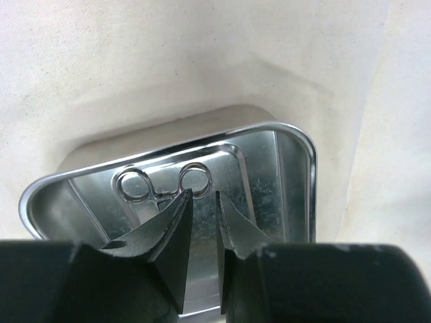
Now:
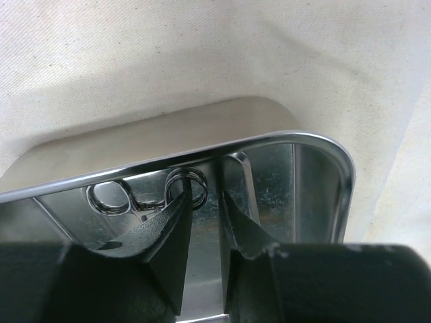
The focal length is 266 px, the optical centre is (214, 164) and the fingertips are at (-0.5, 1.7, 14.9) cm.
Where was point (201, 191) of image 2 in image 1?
[206, 181]
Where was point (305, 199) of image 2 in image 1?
[289, 188]
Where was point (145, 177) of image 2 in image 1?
[162, 168]
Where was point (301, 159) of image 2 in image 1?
[282, 151]
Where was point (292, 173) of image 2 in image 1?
[277, 164]
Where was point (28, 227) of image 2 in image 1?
[68, 211]
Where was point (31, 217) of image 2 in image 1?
[70, 203]
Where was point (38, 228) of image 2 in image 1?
[76, 213]
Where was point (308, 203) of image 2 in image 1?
[291, 189]
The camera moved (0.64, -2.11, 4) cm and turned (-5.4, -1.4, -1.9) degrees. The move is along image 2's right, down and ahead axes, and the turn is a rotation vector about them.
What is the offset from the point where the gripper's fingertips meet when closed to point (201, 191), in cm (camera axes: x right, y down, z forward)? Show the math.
Same point in image 1: (206, 181)
Lens distortion: small
Corrected for the turn = (206, 181) rotated by (5.4, 1.4, 1.9) degrees = (212, 156)
Parallax in y = 156 - 191 = -35 px
Pixels from centre = 156 - 164 = -8 px
Depth = (focal length · move down - pixels from centre · move ahead) / parallax = (266 · (-2.11) - (-8) · 4) / (-35) = (-561.26 - (-32)) / (-35) = -529.26 / (-35) = 15.1 cm
Right of the camera = (x - centre x) · depth / focal length = (201 - 214) · 15.1 / 266 = -0.7 cm
Down from the camera = (y - centre y) · depth / focal length = (191 - 164) · 15.1 / 266 = 1.5 cm
From the fingertips = (right, down, depth) - fingertips = (-0.7, 1.5, 15.1) - (-0.5, 1.7, 14.9) = (-0.2, -0.2, 0.2) cm
If I closed now, would that point be between the fingertips? yes
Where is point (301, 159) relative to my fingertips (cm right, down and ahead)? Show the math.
Same point in image 1: (282, 151)
Lens distortion: small
Corrected for the turn = (282, 151) rotated by (5.4, 1.4, 1.9) degrees = (290, 128)
Parallax in y = 128 - 159 = -31 px
Pixels from centre = 128 - 164 = -36 px
Depth = (focal length · move down - pixels from centre · move ahead) / parallax = (266 · (-2.11) - (-36) · 4) / (-31) = (-561.26 - (-144)) / (-31) = -417.26 / (-31) = 13.5 cm
Right of the camera = (x - centre x) · depth / focal length = (301 - 214) · 13.5 / 266 = 4.4 cm
Down from the camera = (y - centre y) · depth / focal length = (159 - 164) · 13.5 / 266 = -0.3 cm
From the fingertips = (right, down, depth) - fingertips = (4.4, -0.3, 13.5) - (-0.5, 1.7, 14.9) = (4.9, -2.0, -1.4) cm
If I closed now, would that point be between the fingertips? no
